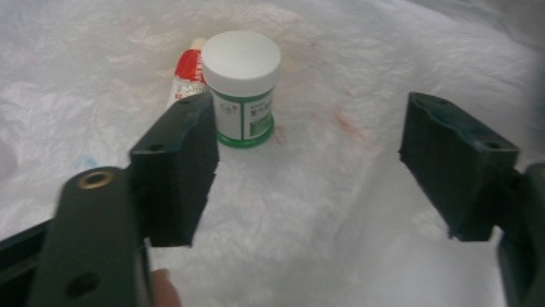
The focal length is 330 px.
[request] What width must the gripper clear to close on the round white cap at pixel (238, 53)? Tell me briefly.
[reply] Close to 1.5 inches.
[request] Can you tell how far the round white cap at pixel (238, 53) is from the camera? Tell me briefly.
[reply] Close to 6.4 inches.
